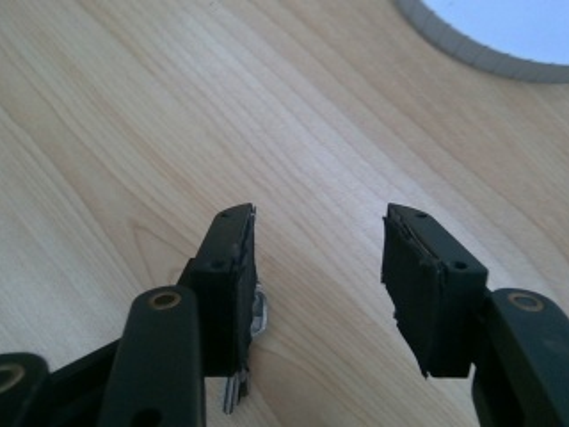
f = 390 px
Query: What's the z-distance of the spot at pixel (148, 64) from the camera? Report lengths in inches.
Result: 7.8 in
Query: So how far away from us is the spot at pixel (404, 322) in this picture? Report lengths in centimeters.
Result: 8.9 cm
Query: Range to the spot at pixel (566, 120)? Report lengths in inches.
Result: 7.2 in
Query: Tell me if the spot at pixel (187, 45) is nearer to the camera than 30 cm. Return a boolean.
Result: True
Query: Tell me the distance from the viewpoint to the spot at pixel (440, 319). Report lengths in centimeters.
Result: 7.3 cm
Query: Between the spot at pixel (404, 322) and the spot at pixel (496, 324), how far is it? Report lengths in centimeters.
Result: 2.6 cm
